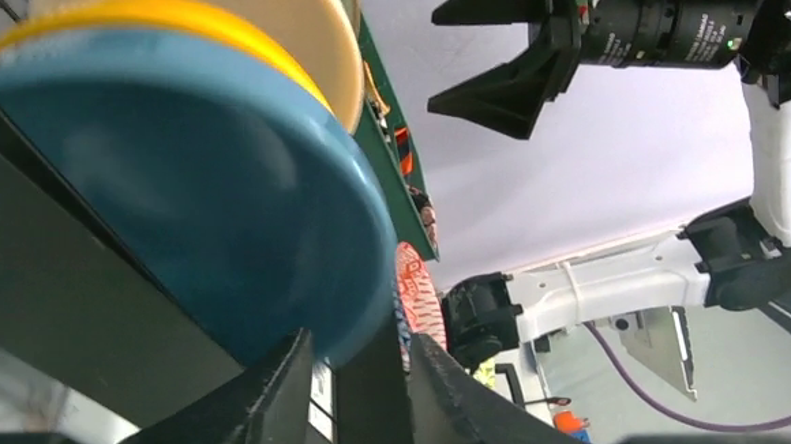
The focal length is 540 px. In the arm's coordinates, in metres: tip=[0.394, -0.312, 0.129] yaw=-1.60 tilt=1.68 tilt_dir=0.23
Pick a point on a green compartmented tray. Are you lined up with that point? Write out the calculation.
Green compartmented tray: pixel (382, 154)
Spot straight below the gripper: (155, 406)
Offset right in the image ≈ 0.087 m
Offset up in the image ≈ 0.359 m
Image right, in the arm's axes = (cos(yaw), sin(yaw)) = (cos(-1.60), sin(-1.60)) = (-0.029, -1.000)
Image up, in the arm's axes = (-sin(yaw), cos(yaw)) = (1.000, -0.029)
Move = offset right × image right + offset up × image up = 0.087 × (-0.029, -1.000) + 0.359 × (1.000, -0.029) = (0.356, -0.097) m
New position = tip + move = (0.394, -0.312) + (0.356, -0.097) = (0.750, -0.409) m
Distance to move = √(0.356² + (-0.097)²) = 0.369 m
Lined up (within 0.02 m)? 0.369 ≥ 0.02, so no
